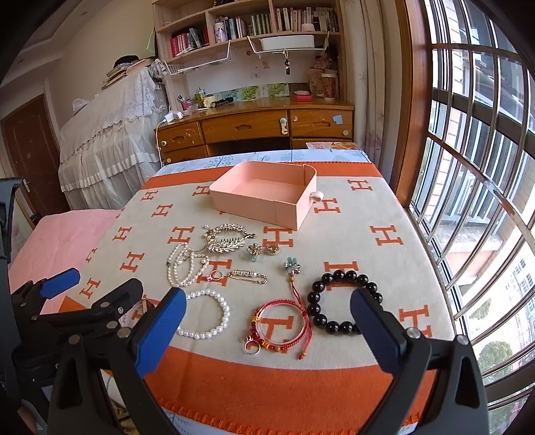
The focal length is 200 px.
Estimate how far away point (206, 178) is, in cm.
49.4
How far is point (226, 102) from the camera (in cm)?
126.9
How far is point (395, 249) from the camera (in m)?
0.261
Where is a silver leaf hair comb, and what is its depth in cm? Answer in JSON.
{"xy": [227, 237], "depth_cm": 32.3}
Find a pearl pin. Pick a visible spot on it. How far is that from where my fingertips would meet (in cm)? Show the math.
Where the fingertips would meet: at (269, 287), depth ≈ 12.9 cm
Pearl pin: at (249, 276), depth ≈ 26.3 cm
Forward = object depth - fingertip depth = 26.3 - 12.9 = 13.4 cm
Right of the fingertips ≈ -2.6 cm
Down from the fingertips ≈ 2.3 cm
Total distance = √(forward² + right² + down²) = √(13.4² + (-2.6)² + 2.3²) = 13.8 cm
